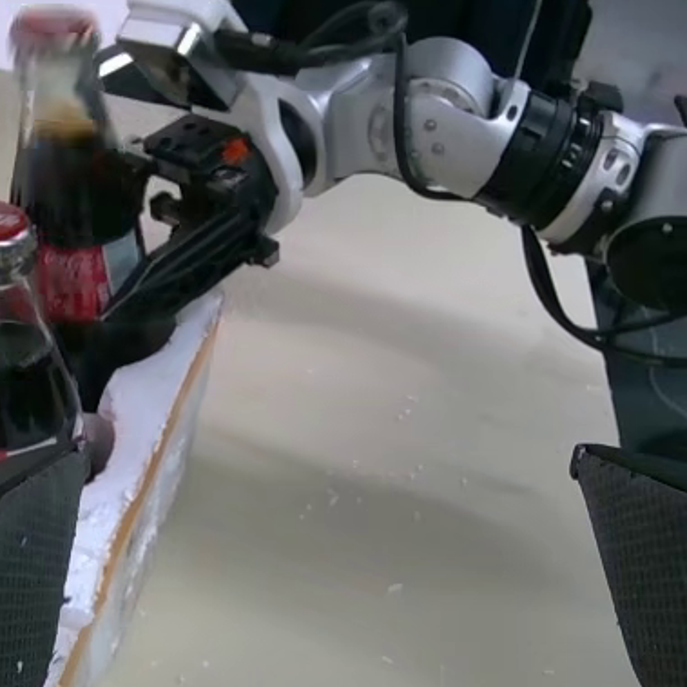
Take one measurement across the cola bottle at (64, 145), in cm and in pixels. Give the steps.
Real span ~ 12.7 cm
Edge pixels: (25, 11), (129, 363)
Span in the image = sqrt((129 - 25)**2 + (363 - 11)**2) = 367 px
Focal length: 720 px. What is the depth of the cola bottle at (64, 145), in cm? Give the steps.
Distance from the camera = focal length * real span / span in the image = 720 * 12.7 / 367 = 24.9 cm
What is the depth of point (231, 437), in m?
0.40
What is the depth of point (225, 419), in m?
0.41
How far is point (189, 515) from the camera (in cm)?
35.5
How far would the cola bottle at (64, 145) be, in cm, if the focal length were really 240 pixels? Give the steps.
Distance from the camera = focal length * real span / span in the image = 240 * 12.7 / 367 = 8.3 cm
